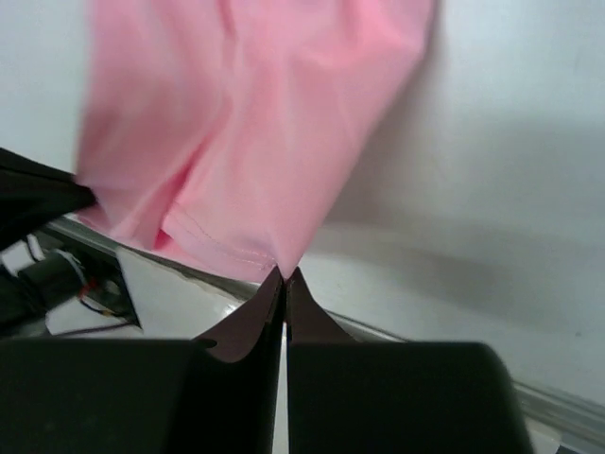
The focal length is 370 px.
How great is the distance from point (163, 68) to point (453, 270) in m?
0.21

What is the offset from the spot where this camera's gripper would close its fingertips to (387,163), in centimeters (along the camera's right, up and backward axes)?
(5.4, 5.6, -6.0)

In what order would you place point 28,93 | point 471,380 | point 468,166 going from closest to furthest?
1. point 471,380
2. point 468,166
3. point 28,93

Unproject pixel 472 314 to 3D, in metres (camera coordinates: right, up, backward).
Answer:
(0.101, -0.049, -0.220)

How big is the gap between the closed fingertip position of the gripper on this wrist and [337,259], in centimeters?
11.2

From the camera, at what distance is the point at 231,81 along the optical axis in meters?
0.21

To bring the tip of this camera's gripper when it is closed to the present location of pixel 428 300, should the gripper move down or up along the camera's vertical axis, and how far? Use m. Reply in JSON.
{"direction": "down", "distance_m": 0.026}

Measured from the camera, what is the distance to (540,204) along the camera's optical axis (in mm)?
177

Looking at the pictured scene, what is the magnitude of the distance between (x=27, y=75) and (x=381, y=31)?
39.4cm

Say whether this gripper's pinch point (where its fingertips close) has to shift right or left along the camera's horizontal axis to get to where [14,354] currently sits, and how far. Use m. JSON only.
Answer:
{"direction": "left", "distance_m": 0.019}

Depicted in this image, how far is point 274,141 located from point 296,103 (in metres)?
0.02

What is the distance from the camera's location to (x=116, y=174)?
24.4cm

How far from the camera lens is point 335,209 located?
242 mm

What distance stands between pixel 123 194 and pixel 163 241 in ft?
0.14

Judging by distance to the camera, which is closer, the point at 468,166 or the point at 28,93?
the point at 468,166

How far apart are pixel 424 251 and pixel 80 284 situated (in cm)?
42.2

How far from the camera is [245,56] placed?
0.20 metres

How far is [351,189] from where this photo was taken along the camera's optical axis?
22.9 cm

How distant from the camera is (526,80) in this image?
160 mm

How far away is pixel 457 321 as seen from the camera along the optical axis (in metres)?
0.23

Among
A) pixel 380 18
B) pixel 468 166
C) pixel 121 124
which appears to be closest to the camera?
pixel 380 18

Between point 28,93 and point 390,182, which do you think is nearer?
point 390,182

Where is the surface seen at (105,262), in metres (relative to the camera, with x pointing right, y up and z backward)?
(-0.240, -0.036, -0.448)

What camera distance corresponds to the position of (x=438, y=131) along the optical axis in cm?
18.8

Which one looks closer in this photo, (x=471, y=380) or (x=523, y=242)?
(x=471, y=380)

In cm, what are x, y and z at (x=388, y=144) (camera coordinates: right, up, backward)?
(4.7, 4.9, -20.4)

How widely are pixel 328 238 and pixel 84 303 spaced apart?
451mm
